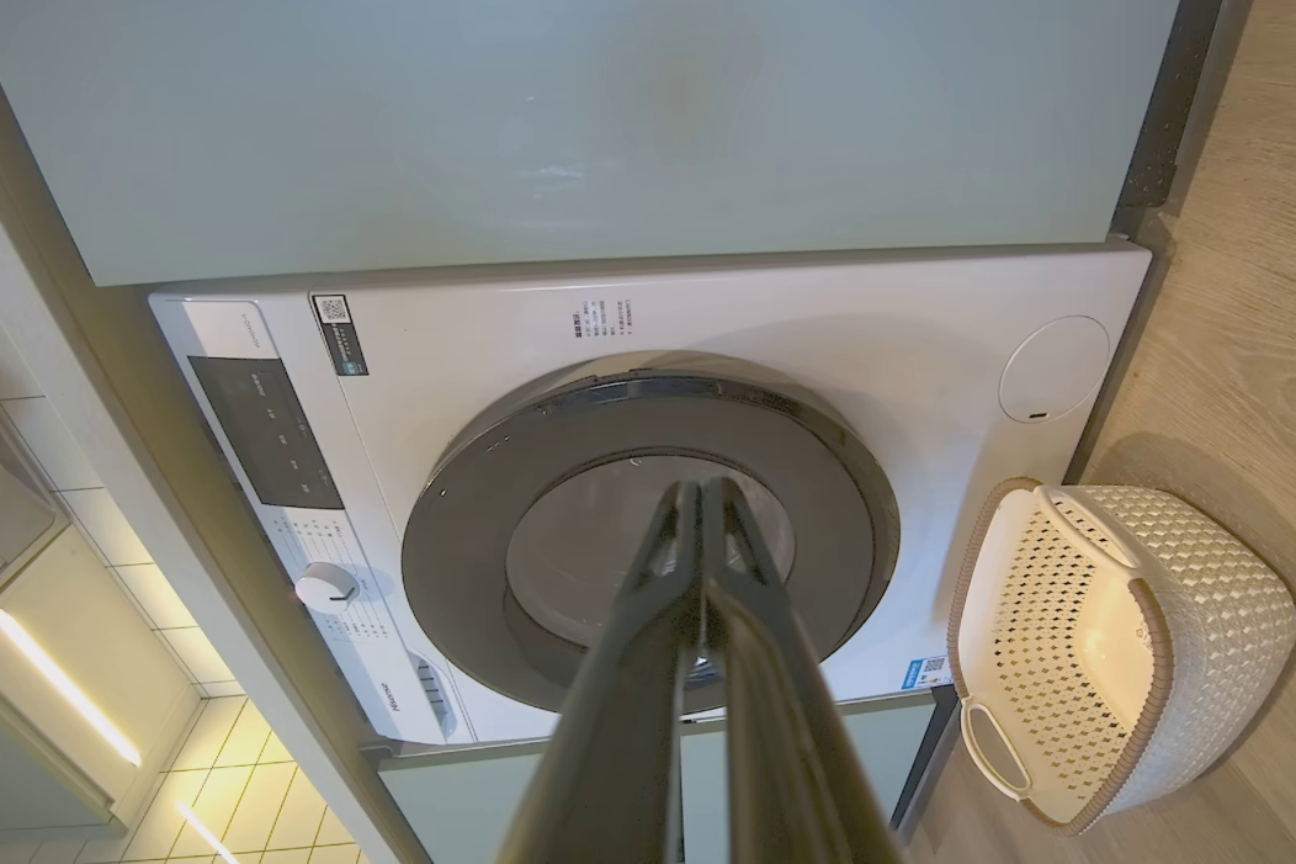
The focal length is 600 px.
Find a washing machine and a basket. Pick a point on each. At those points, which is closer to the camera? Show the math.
Washing machine: pixel (461, 412), depth ≈ 51.0 cm
Basket: pixel (1157, 683), depth ≈ 40.0 cm
Compare the depths: 40.0 < 51.0
Closer: basket
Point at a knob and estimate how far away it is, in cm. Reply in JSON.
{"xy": [324, 588], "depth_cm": 58.2}
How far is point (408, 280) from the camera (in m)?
0.447
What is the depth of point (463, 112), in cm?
39.7
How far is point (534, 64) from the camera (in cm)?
38.9
